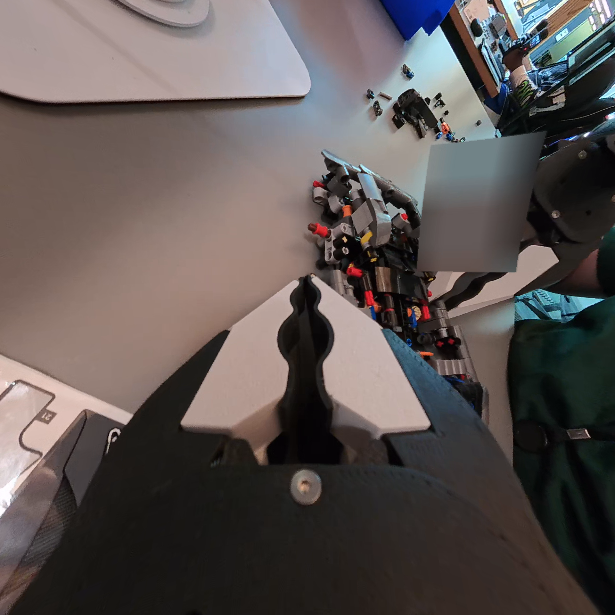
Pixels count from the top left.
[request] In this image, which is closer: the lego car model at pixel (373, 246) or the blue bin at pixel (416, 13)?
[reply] I'd say the lego car model.
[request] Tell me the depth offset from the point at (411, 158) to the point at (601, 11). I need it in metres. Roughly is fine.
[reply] The point at (601, 11) is 3.03m farther back.
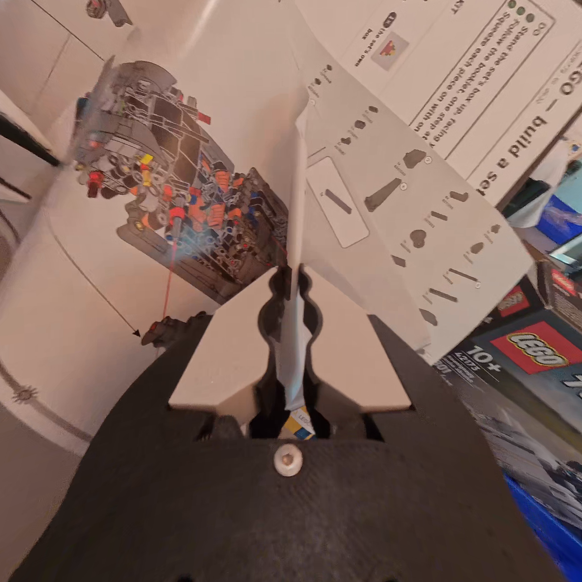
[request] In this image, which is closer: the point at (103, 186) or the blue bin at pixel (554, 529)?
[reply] I'd say the point at (103, 186).
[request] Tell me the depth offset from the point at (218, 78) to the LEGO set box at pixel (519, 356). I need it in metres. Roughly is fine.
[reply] The LEGO set box at pixel (519, 356) is 0.08m farther back.
